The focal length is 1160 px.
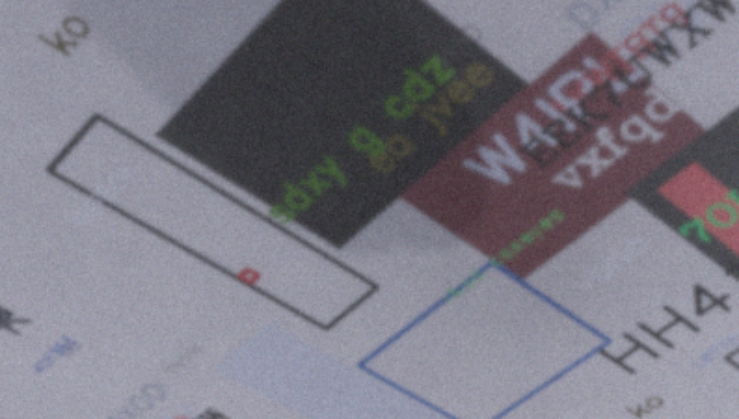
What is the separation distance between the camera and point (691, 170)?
132mm

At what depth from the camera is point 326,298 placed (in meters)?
0.15

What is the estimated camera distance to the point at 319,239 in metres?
0.14

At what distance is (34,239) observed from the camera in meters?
0.14

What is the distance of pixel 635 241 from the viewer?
0.460 ft

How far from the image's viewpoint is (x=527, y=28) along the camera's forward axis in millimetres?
121

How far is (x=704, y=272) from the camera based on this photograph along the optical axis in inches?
5.63

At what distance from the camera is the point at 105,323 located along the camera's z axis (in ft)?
0.51
